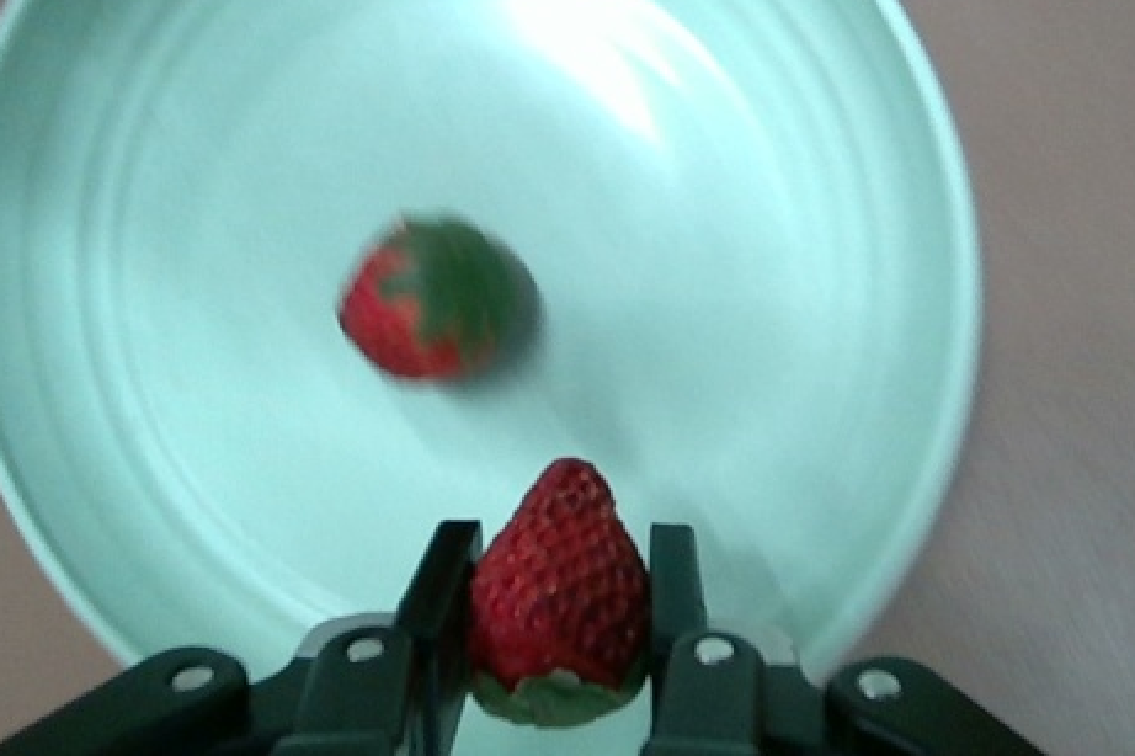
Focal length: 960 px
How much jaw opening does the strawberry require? Looks like 2.6 cm.
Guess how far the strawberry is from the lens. Roughly 13.2 cm.
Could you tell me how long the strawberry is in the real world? Around 4.0 cm, longest side.
